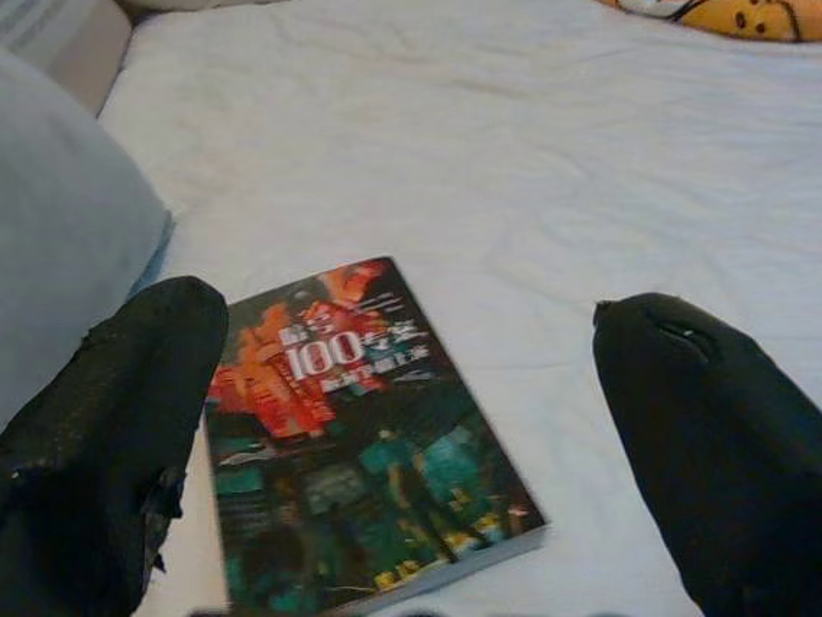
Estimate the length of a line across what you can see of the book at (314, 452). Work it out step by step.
Real span ≈ 14.3 cm
Edge pixels: (215, 489), (470, 396)
Apparent span = √((470 − 215)² + (489 − 396)²) = 271 px
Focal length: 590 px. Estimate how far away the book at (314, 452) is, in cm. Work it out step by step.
Distance from the camera = focal length × real span / apparent span = 590 × 14.3 / 271 = 31.1 cm
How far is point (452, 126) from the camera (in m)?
0.61
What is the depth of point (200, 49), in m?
0.87
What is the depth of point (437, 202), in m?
0.50
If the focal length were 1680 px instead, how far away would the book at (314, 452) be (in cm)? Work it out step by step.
Distance from the camera = focal length × real span / apparent span = 1680 × 14.3 / 271 = 88.6 cm
